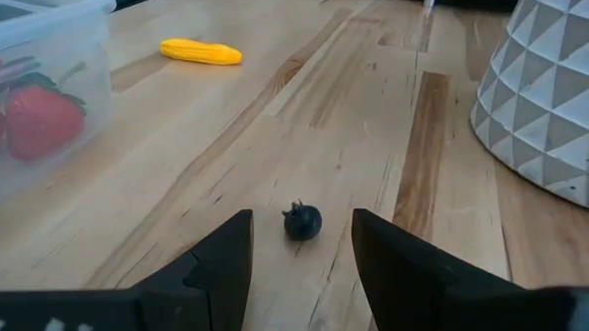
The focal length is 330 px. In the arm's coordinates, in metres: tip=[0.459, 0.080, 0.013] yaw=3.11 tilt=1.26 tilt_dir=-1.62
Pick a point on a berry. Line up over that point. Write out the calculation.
Berry: at (302, 222)
Spot straight below the gripper: (301, 260)
Offset right in the picture ≈ 0.001 m
Offset up in the picture ≈ 0.010 m
Picture right, in the arm's axes = (cos(yaw), sin(yaw)) = (cos(3.11), sin(3.11)) = (-1.000, 0.032)
Picture up, in the arm's axes = (-sin(yaw), cos(yaw)) = (-0.032, -1.000)
Move = offset right × picture right + offset up × picture up = 0.001 × (-1.000, 0.032) + 0.010 × (-0.032, -1.000) = (-0.001, -0.010) m
New position = tip + move = (0.459, 0.080) + (-0.001, -0.010) = (0.458, 0.070) m
Distance to move = √((-0.001)² + (-0.010)²) = 0.010 m
Lined up to begin with (within 0.02 m)? 0.010 < 0.02, so yes
